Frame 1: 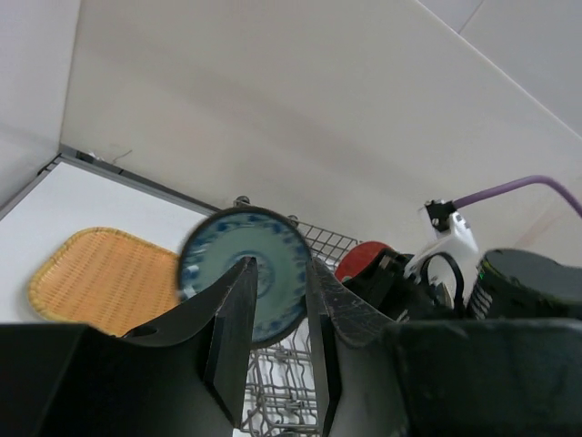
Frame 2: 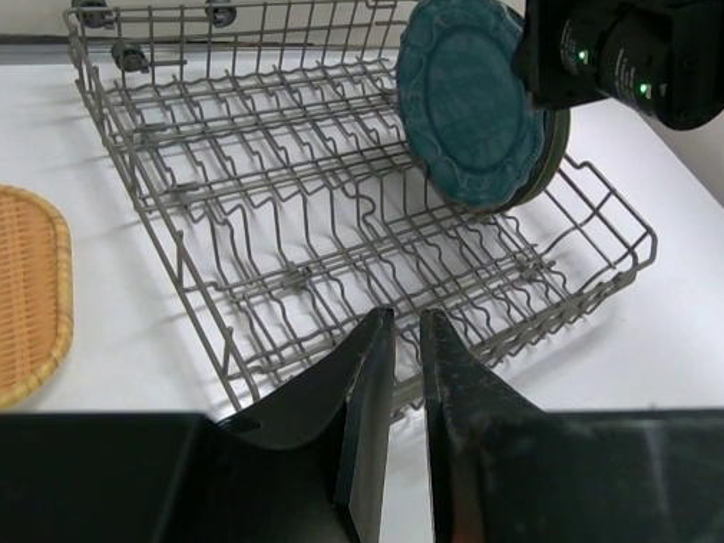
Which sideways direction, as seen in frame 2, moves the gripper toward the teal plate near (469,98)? right
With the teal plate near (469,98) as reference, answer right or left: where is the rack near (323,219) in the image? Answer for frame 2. left
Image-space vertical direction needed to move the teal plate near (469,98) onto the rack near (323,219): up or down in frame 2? down
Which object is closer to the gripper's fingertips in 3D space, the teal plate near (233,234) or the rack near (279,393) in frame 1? teal plate
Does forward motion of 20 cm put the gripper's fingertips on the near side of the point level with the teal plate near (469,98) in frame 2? yes
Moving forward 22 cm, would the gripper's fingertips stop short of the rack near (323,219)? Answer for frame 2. yes
